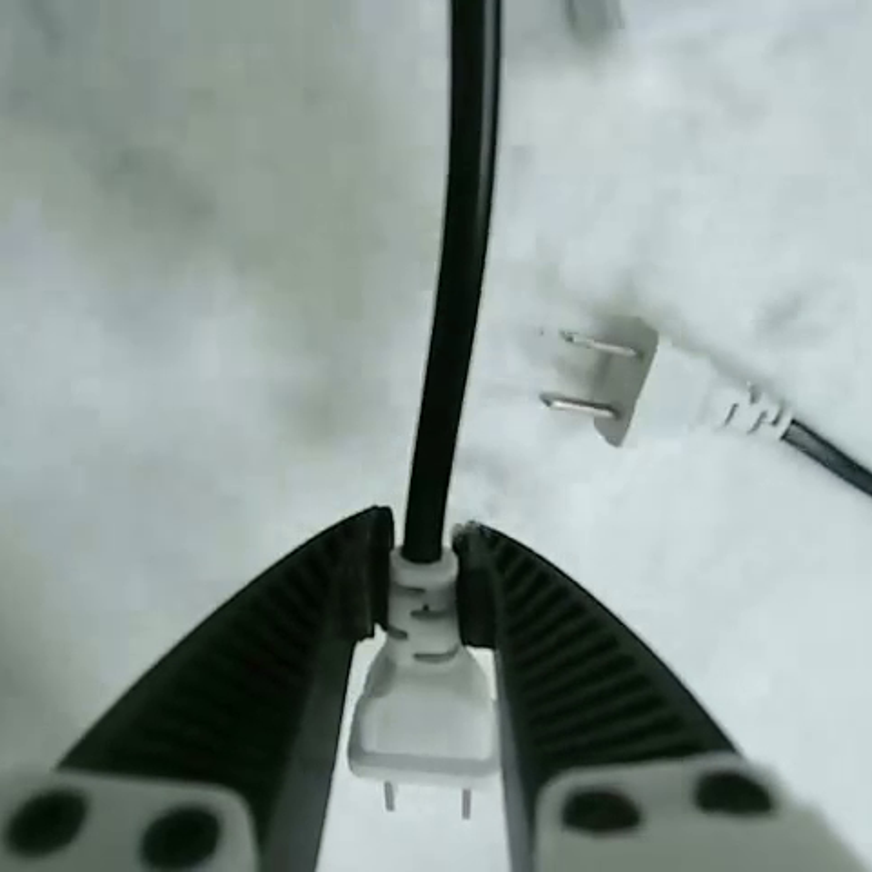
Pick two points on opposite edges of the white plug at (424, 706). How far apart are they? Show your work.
Real size: about 3.3 cm
Opposite edges: (424, 565), (424, 783)
Size in pixels = 783 - 565 = 218 px
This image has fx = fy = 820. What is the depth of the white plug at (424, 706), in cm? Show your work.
Distance from the camera = focal length * real size / size in pixels = 820 * 3.3 / 218 = 12.4 cm
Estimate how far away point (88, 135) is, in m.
0.143
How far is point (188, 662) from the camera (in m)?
0.097
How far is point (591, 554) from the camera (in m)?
0.177
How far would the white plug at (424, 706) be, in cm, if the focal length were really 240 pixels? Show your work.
Distance from the camera = focal length * real size / size in pixels = 240 * 3.3 / 218 = 3.6 cm
